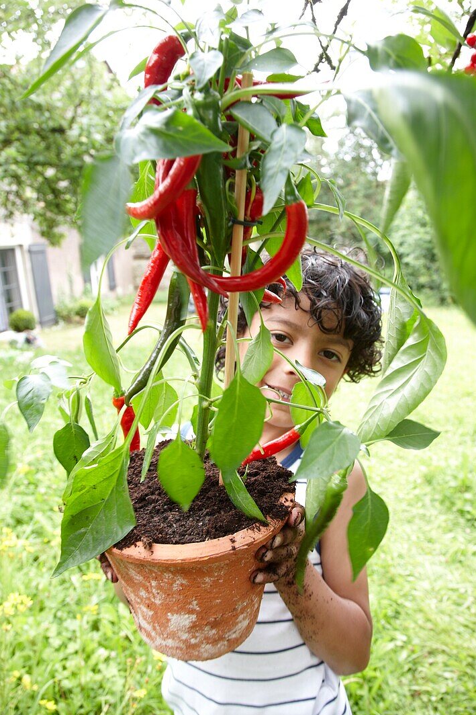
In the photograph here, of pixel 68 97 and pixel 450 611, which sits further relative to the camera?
pixel 68 97

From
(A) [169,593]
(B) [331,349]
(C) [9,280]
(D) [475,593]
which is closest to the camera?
(A) [169,593]

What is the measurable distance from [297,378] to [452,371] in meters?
3.91

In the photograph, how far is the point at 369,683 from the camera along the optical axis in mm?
1593

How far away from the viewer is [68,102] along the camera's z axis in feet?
14.2

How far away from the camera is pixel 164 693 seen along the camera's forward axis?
103 cm

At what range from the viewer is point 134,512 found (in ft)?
1.92

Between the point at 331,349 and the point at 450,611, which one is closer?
the point at 331,349

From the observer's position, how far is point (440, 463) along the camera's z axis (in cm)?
287

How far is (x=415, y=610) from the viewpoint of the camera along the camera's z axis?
1.89 m

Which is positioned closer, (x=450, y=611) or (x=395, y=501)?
(x=450, y=611)

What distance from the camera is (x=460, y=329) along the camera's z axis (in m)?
5.95

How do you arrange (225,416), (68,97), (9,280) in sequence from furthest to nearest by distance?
(9,280) → (68,97) → (225,416)

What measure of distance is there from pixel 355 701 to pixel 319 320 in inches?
49.9

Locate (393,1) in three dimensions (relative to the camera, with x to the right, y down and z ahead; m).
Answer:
(0.21, -0.48, 0.70)

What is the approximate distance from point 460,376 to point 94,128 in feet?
11.8

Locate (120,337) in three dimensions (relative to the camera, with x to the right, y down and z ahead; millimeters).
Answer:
(-1269, -214, 5609)

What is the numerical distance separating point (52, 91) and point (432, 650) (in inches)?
179

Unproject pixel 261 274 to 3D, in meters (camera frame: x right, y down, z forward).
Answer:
(0.02, -0.07, 0.44)

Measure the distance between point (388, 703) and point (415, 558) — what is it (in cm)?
75

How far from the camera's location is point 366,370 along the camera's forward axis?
1.29m

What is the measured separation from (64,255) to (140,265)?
2.85m

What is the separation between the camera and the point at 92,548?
20.3 inches
